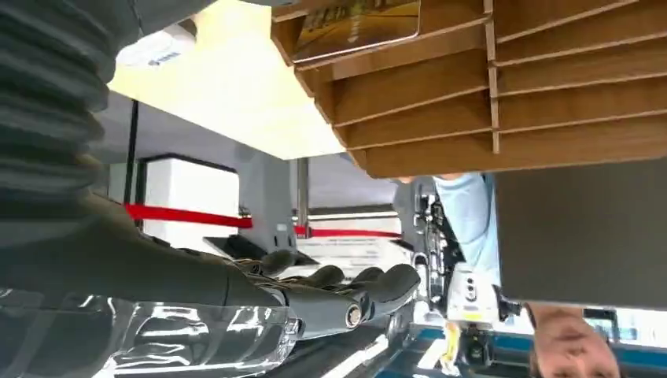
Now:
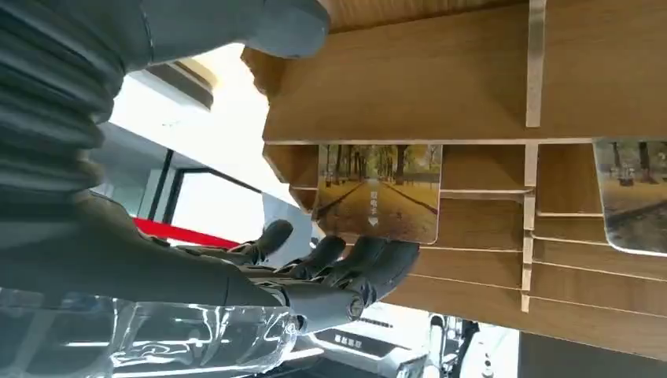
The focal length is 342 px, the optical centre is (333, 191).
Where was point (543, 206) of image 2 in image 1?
[506, 28]
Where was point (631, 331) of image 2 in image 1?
[580, 144]
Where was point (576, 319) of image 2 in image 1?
[540, 146]
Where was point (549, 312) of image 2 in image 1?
[520, 146]
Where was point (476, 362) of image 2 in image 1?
[461, 289]
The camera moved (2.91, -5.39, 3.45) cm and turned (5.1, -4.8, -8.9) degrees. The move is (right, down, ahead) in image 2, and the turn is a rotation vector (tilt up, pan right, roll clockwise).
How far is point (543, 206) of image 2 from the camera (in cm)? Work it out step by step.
In image 1: (506, 28)
Lens distortion: small
Without the rotation = (506, 28) rotated by (-5.1, 4.8, 8.9) degrees = (558, 88)
Parallax in y = 88 - 206 = -118 px
Pixels from centre = 88 - 191 = -103 px
Depth = (focal length * move down - pixels from centre * move ahead) / parallax = (342 * (-5.39) - (-103) * 3.45) / (-118) = (-1843.38 - (-355.35)) / (-118) = -1488.03 / (-118) = 12.6 cm
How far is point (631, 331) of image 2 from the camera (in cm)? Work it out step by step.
In image 1: (580, 144)
Lens distortion: small
Without the rotation = (580, 144) rotated by (-5.1, 4.8, 8.9) degrees = (628, 216)
Parallax in y = 216 - 331 = -115 px
Pixels from centre = 216 - 191 = 25 px
Depth = (focal length * move down - pixels from centre * move ahead) / parallax = (342 * (-5.39) - 25 * 3.45) / (-115) = (-1843.38 - 86.25) / (-115) = -1929.63 / (-115) = 16.8 cm
